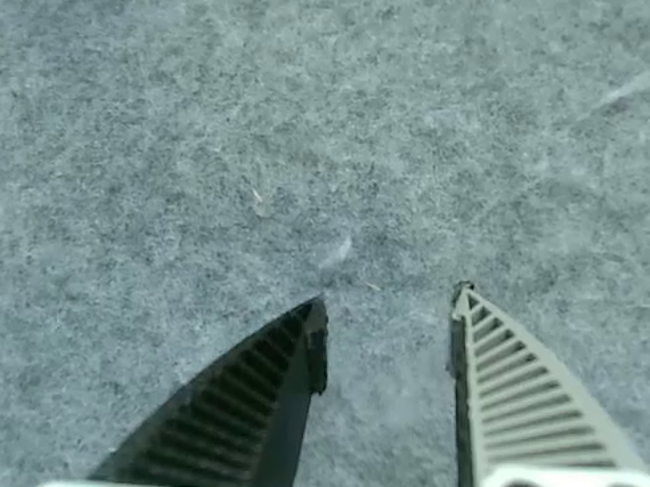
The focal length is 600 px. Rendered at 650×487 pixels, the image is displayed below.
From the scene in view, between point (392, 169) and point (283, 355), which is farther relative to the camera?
point (392, 169)

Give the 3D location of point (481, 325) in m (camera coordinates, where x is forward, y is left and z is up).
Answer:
(0.113, -0.030, -0.015)

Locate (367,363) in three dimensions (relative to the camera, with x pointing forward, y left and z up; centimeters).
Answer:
(15.0, -1.1, -3.0)

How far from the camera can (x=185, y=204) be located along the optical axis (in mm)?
165

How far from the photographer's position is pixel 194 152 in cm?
16.6

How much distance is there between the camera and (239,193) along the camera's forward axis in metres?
0.162

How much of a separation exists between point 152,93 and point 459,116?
0.281ft

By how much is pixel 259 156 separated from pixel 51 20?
78mm

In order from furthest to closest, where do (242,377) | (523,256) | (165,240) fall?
1. (165,240)
2. (523,256)
3. (242,377)

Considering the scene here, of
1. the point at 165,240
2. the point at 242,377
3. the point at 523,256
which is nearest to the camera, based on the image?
the point at 242,377

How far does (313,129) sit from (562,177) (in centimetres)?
6.5

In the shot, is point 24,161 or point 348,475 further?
point 24,161

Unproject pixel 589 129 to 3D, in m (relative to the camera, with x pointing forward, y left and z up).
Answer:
(0.144, -0.065, 0.028)

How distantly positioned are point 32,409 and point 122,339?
1.24 inches

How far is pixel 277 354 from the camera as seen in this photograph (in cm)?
11.3

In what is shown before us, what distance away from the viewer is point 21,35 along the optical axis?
0.596 feet

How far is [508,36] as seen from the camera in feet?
0.496

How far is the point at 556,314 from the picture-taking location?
0.142 metres

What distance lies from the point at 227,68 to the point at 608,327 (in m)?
0.119

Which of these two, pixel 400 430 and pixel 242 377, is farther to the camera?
pixel 400 430

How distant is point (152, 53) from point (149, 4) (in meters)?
0.015

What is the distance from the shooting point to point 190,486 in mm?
83

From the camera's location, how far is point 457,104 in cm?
15.2
